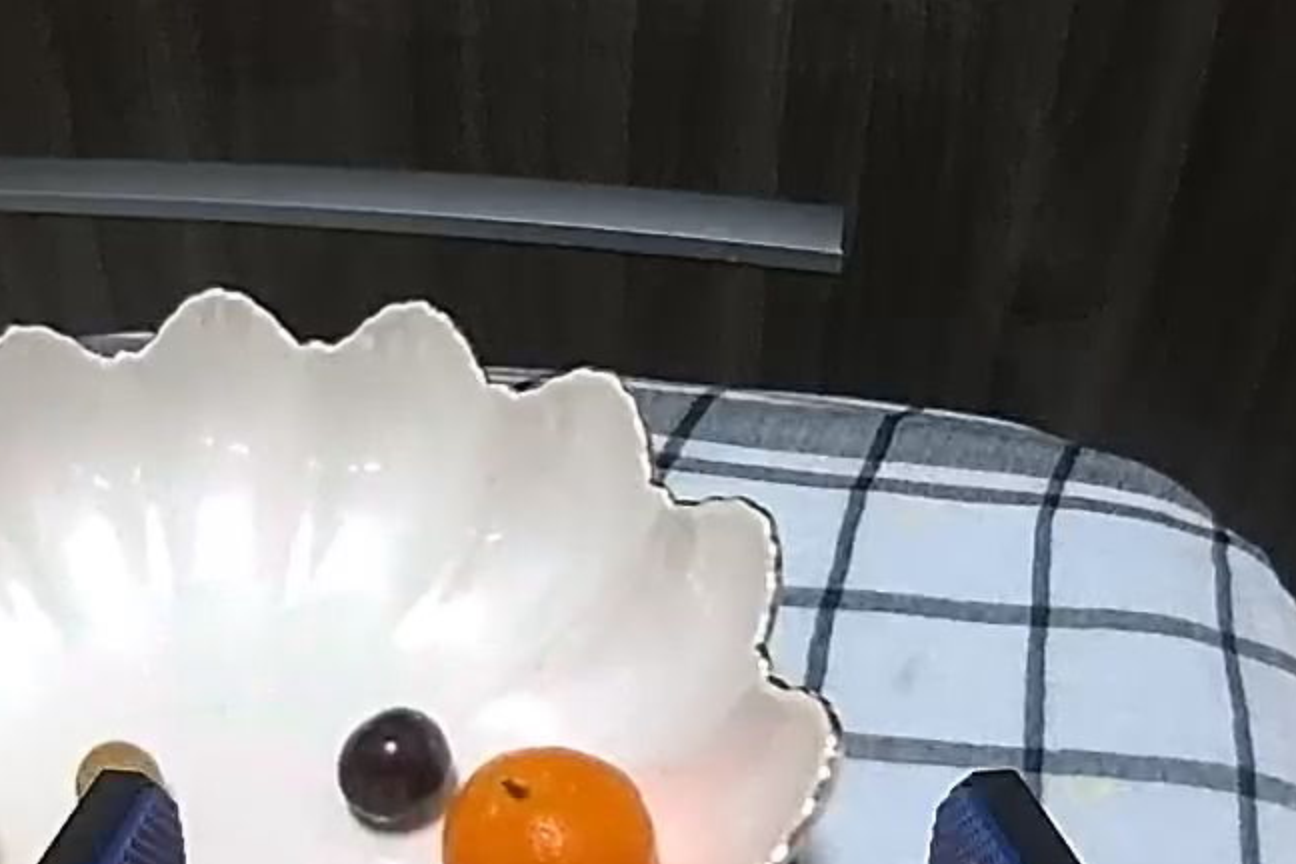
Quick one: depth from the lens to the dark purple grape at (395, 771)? 281 mm
